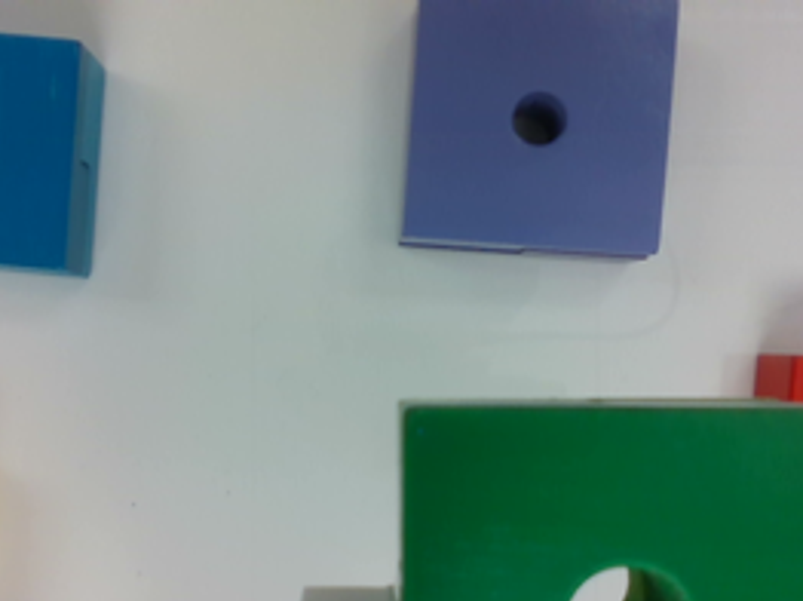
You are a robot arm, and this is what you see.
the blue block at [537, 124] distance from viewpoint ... 30.1 centimeters
